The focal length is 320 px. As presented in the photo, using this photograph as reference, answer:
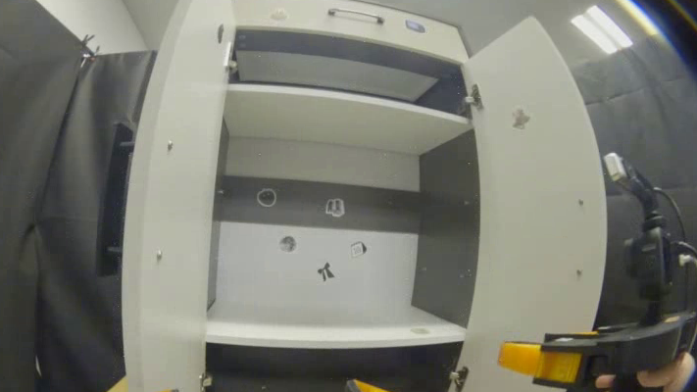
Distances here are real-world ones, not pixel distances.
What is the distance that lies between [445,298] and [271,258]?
0.412 metres

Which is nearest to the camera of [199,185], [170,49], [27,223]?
[170,49]

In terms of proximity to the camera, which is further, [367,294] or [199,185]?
[367,294]

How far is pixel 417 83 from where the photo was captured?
772 mm

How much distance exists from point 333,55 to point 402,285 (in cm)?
65.6

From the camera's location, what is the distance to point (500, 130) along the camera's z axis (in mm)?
524

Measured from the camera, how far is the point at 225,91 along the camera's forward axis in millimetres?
493

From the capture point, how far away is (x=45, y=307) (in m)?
0.496

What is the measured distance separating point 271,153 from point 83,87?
83.8cm

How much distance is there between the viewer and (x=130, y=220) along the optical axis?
16.8 centimetres

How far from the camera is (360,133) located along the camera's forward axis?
720 mm

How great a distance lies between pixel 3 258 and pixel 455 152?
1.182 meters

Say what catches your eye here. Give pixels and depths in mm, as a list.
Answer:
- shoe cabinet [333, 171]: 773 mm

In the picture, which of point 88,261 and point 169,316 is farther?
point 88,261

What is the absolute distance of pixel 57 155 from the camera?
0.651 metres

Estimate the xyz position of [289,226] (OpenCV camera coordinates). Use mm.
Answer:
(-137, 82, 720)

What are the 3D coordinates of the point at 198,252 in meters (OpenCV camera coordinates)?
(-0.182, 0.078, 0.346)

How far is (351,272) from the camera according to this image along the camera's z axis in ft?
2.450
